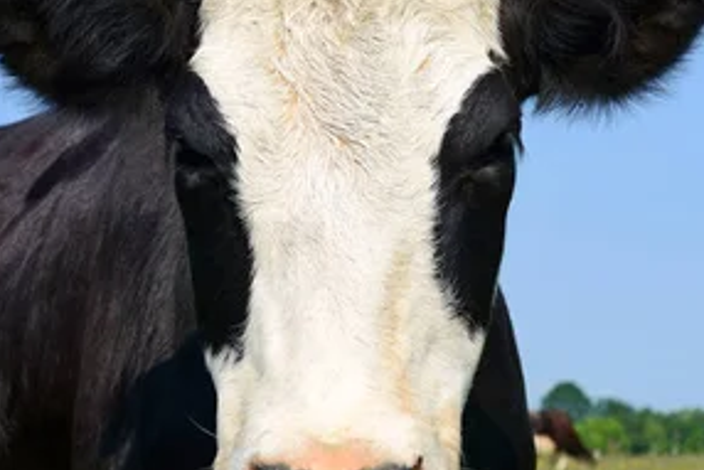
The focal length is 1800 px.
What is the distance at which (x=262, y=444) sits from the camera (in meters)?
3.21

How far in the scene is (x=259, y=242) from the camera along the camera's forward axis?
349 centimetres

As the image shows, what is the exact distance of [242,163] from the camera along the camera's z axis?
11.7ft

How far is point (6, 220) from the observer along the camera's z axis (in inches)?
240

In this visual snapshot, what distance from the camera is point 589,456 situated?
103ft

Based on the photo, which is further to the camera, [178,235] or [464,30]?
[178,235]

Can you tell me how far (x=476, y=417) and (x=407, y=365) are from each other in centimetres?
102

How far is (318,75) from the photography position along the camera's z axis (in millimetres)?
3603

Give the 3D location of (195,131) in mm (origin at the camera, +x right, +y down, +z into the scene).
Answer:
(-315, -209, 3667)

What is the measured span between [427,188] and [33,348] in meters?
1.99

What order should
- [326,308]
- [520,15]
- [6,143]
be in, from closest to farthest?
[326,308], [520,15], [6,143]

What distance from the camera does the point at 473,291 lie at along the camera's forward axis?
11.9 ft

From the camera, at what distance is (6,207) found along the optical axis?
20.4 ft

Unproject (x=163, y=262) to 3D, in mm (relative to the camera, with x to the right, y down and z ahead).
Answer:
(-464, 67, 4485)

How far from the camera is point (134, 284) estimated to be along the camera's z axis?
459 cm

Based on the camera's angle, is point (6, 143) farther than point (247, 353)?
Yes

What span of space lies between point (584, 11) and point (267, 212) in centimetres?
113

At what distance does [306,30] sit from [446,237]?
21.2 inches

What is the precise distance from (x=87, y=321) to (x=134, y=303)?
1.06ft

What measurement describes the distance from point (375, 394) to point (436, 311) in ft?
1.01

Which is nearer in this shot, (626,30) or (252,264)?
(252,264)

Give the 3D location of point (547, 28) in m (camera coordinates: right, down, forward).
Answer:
(0.46, -0.49, 4.21)

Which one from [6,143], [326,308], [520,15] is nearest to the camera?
[326,308]
